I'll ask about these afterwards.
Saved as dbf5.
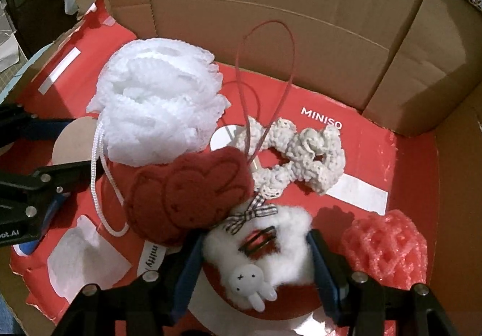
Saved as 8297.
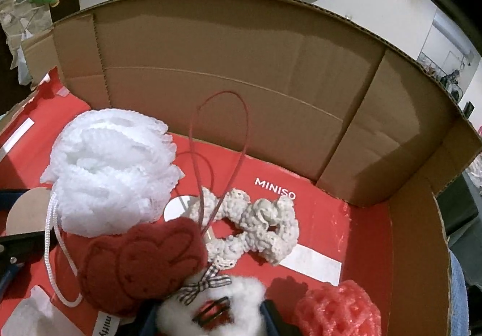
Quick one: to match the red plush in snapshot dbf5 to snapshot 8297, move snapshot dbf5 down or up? down
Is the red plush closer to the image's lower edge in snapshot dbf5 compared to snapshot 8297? no
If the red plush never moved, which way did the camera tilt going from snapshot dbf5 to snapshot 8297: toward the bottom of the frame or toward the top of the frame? toward the top of the frame
